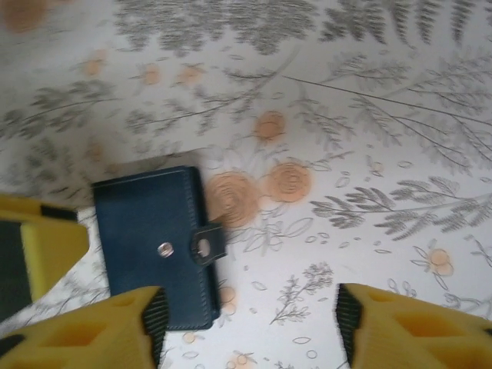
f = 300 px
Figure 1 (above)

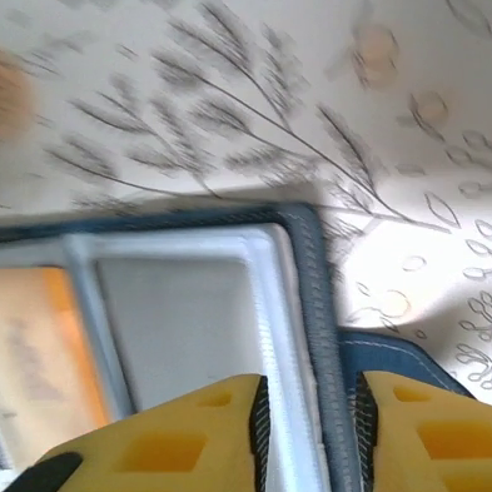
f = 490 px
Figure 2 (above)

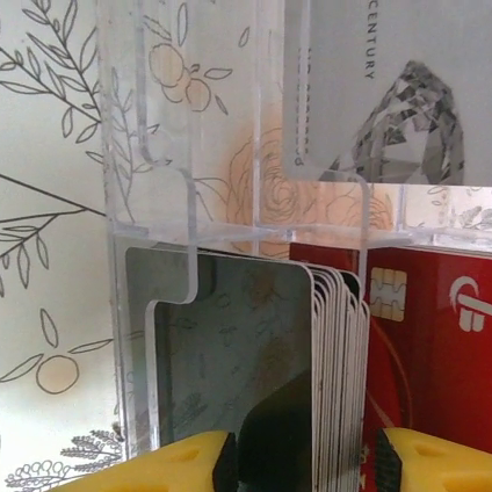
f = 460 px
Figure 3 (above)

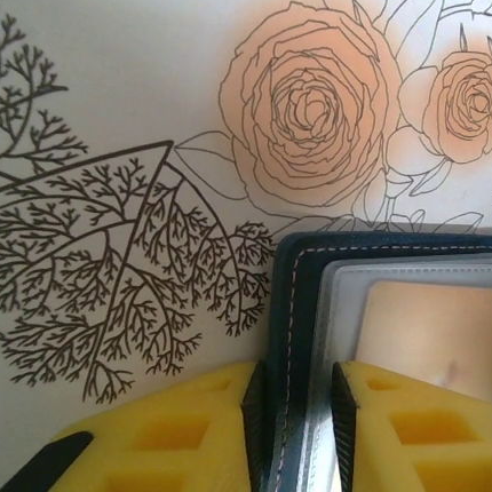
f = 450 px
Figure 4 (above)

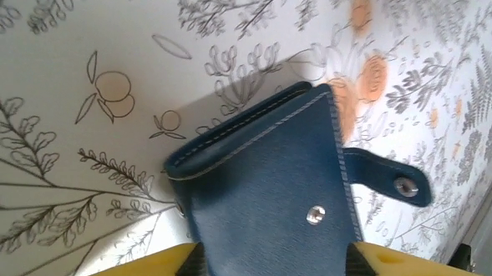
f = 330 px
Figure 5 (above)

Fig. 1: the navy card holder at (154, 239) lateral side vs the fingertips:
Left
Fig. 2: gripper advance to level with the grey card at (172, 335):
50 millimetres
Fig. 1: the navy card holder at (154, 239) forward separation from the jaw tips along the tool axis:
94 millimetres
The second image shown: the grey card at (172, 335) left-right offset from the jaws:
Left: 42 millimetres
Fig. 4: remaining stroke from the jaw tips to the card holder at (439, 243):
21 millimetres
